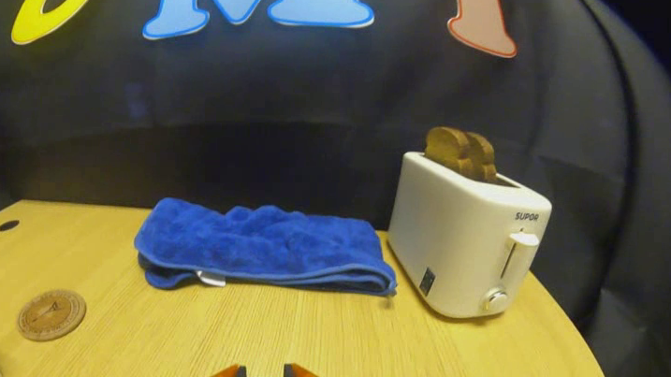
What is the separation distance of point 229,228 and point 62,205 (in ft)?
1.54

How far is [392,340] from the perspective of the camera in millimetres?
255

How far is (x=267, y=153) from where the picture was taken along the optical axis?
1.519 feet

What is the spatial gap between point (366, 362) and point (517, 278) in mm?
195

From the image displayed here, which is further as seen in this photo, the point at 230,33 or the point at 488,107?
the point at 488,107

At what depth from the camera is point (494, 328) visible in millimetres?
279

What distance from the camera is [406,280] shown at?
1.232ft

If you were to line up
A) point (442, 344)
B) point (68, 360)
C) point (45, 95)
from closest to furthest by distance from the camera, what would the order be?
point (68, 360), point (442, 344), point (45, 95)

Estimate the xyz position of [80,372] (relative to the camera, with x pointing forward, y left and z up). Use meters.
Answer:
(0.132, 0.205, -0.166)

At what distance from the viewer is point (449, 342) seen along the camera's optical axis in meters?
0.26

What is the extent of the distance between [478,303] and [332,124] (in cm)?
34.0

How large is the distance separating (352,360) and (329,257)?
0.14 m

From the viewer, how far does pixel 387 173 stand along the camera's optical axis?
0.49 meters

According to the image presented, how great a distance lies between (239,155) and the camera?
0.46 metres

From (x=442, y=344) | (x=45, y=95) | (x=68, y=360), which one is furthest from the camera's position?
(x=45, y=95)

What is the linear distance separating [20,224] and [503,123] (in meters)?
0.97

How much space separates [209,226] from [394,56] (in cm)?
40.2

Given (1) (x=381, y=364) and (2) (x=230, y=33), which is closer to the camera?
(1) (x=381, y=364)

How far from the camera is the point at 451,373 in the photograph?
21.1 cm

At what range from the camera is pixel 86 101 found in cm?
39.4

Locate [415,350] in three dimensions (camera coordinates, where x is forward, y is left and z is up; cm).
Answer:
(24.2, -8.7, -16.7)

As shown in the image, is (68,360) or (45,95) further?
(45,95)

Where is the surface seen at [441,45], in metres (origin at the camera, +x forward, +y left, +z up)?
(0.426, -0.188, 0.275)
